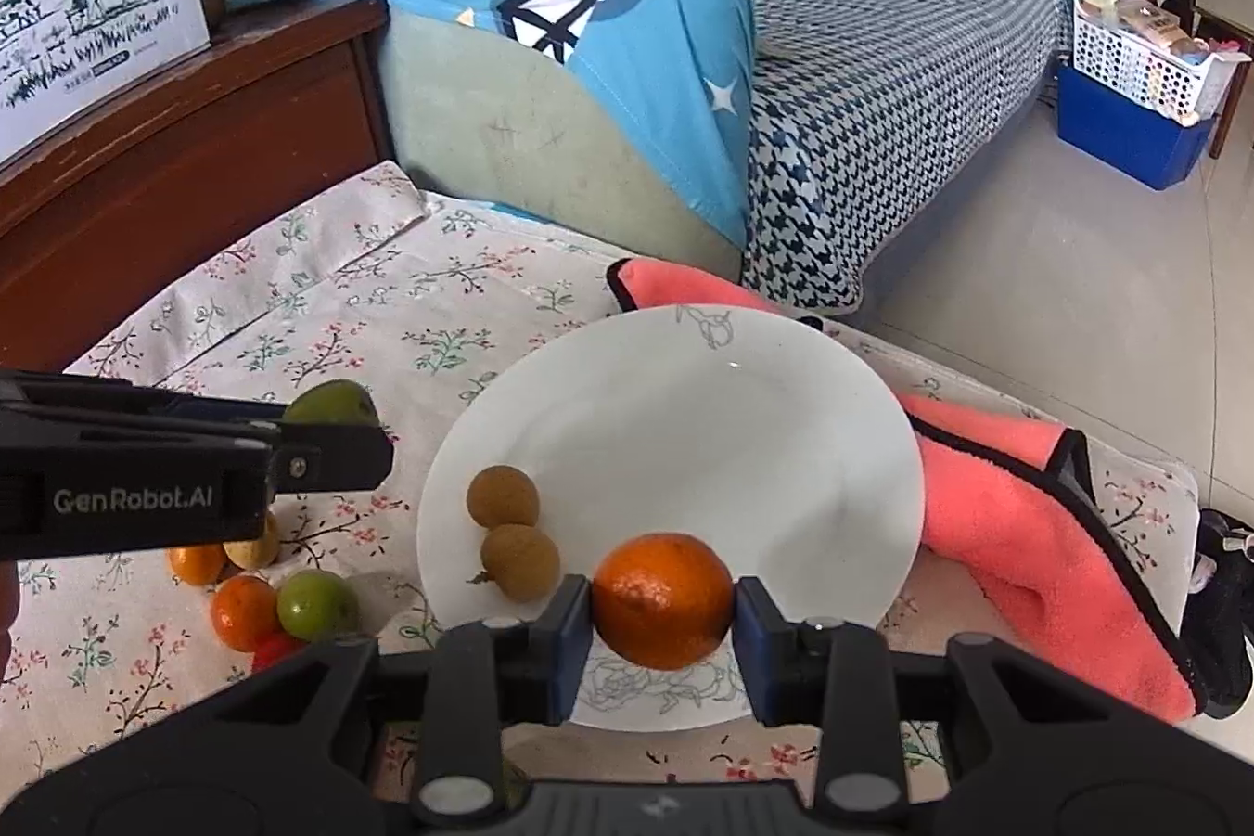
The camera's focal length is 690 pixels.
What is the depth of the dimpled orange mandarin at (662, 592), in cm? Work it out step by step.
Physical span ≈ 2.7 cm
Opposite edges: (662, 533), (662, 671)
Span in the image = 671 − 533 = 138 px
Depth = focal length × physical span ÷ span in the image = 690 × 2.7 ÷ 138 = 13.5 cm
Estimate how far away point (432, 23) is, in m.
0.422
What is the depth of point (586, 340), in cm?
33.4
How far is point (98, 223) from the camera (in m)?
0.332
